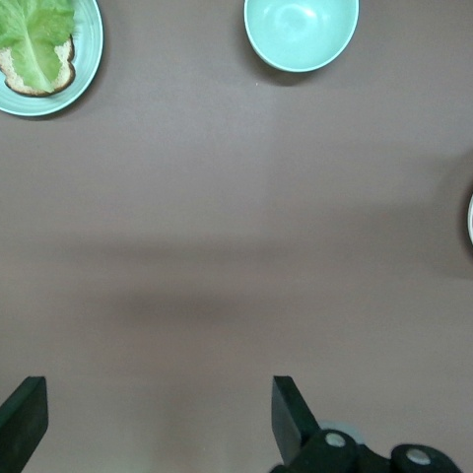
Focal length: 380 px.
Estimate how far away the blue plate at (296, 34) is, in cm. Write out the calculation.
True size ≈ 12.3 cm
Edge pixels: (248, 35), (352, 35)
Size in the image = 352 − 248 = 104 px
Depth = focal length × true size / size in the image = 380 × 12.3 / 104 = 44.9 cm
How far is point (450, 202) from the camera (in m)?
0.537
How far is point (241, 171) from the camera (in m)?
0.531
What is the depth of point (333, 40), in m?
0.474
